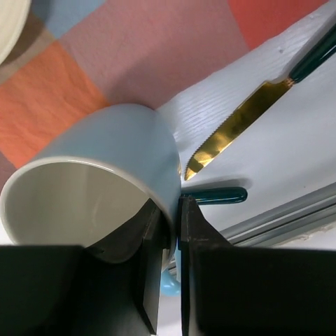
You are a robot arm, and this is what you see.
Q: Along the gripper's pointing direction, how far is the fingertip plane from the mug @ (100, 176)?
A: Around 4.0 centimeters forward.
Q: How far laterally do the gripper fingers have to travel to be aligned with the mug @ (100, 176)?
A: Best guess: 5.4 centimeters left.
